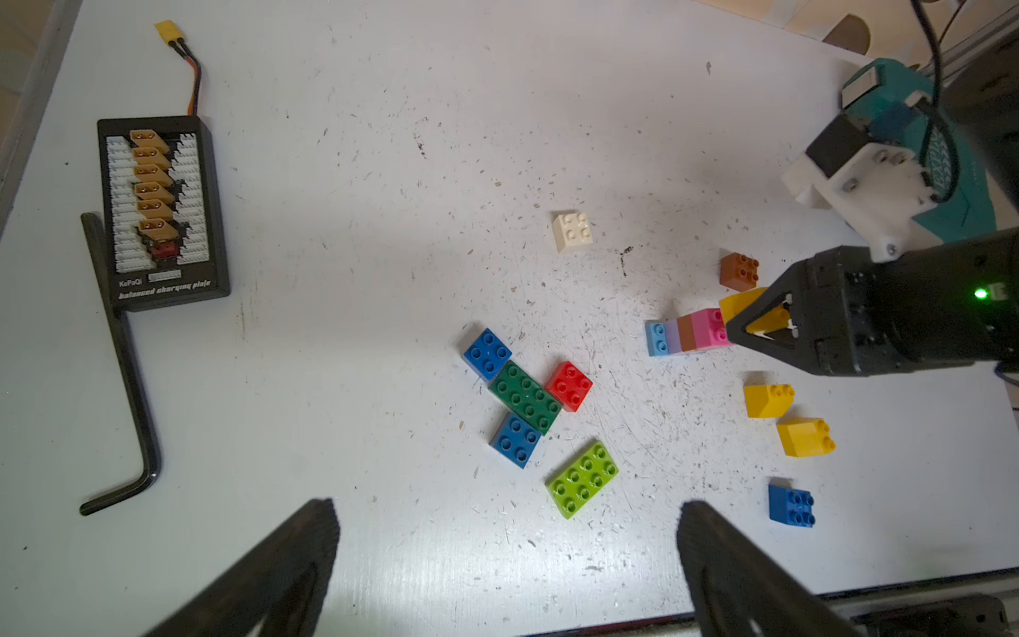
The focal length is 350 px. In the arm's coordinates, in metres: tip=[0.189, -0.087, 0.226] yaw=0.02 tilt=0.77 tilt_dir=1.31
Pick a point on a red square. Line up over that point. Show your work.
Red square: at (568, 386)
Going straight down, the gripper lands at: (440, 451)
Gap right in the picture ≈ 0.111 m
Gap up in the picture ≈ 0.052 m
Picture right, in the arm's axes = (cos(yaw), sin(yaw)) = (cos(0.02), sin(0.02)) = (1.000, 0.020)
Picture up, in the arm's axes = (-sin(yaw), cos(yaw)) = (-0.020, 1.000)
Move = gap right × picture right + gap up × picture up = 0.111 × (1.000, 0.020) + 0.052 × (-0.020, 1.000) = (0.110, 0.054) m
New position = tip + move = (0.189, -0.087) + (0.110, 0.054) = (0.299, -0.033) m
Distance to move = √(0.110² + 0.054²) = 0.123 m
Already lined up (within 0.02 m)? 0.123 ≥ 0.02, so no
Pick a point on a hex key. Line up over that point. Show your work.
Hex key: at (125, 492)
Going straight down, the gripper lands at: (440, 451)
Gap right in the picture ≈ -0.211 m
Gap up in the picture ≈ -0.020 m
Picture right, in the arm's axes = (cos(yaw), sin(yaw)) = (cos(0.02), sin(0.02)) = (1.000, 0.020)
Picture up, in the arm's axes = (-sin(yaw), cos(yaw)) = (-0.020, 1.000)
Move = gap right × picture right + gap up × picture up = -0.211 × (1.000, 0.020) + (-0.020) × (-0.020, 1.000) = (-0.211, -0.024) m
New position = tip + move = (0.189, -0.087) + (-0.211, -0.024) = (-0.022, -0.111) m
Distance to move = √((-0.211)² + (-0.024)²) = 0.212 m
Already lined up (within 0.02 m)? 0.212 ≥ 0.02, so no
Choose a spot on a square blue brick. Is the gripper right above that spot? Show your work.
Square blue brick: at (486, 354)
Going straight down, the gripper lands at: (440, 451)
Gap right in the picture ≈ 0.035 m
Gap up in the picture ≈ 0.075 m
Picture right, in the arm's axes = (cos(yaw), sin(yaw)) = (cos(0.02), sin(0.02)) = (1.000, 0.020)
Picture up, in the arm's axes = (-sin(yaw), cos(yaw)) = (-0.020, 1.000)
Move = gap right × picture right + gap up × picture up = 0.035 × (1.000, 0.020) + 0.075 × (-0.020, 1.000) = (0.034, 0.076) m
New position = tip + move = (0.189, -0.087) + (0.034, 0.076) = (0.223, -0.011) m
Distance to move = √(0.034² + 0.076²) = 0.083 m
Lined up (within 0.02 m)? 0.083 ≥ 0.02, so no
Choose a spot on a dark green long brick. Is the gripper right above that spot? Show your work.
Dark green long brick: at (532, 403)
Going straight down, the gripper lands at: (440, 451)
Gap right in the picture ≈ 0.078 m
Gap up in the picture ≈ 0.037 m
Picture right, in the arm's axes = (cos(yaw), sin(yaw)) = (cos(0.02), sin(0.02)) = (1.000, 0.020)
Picture up, in the arm's axes = (-sin(yaw), cos(yaw)) = (-0.020, 1.000)
Move = gap right × picture right + gap up × picture up = 0.078 × (1.000, 0.020) + 0.037 × (-0.020, 1.000) = (0.077, 0.039) m
New position = tip + move = (0.189, -0.087) + (0.077, 0.039) = (0.266, -0.048) m
Distance to move = √(0.077² + 0.039²) = 0.086 m
Lined up (within 0.02 m)? 0.086 ≥ 0.02, so no
